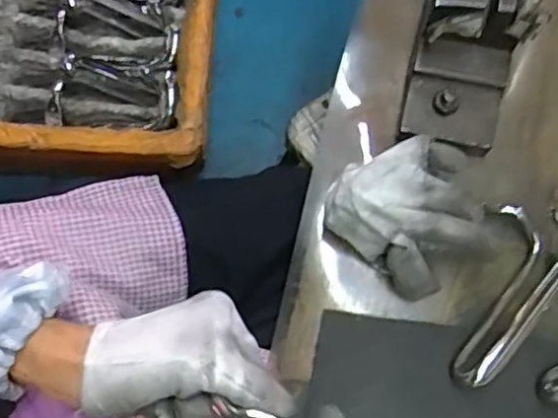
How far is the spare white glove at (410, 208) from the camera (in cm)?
38.7
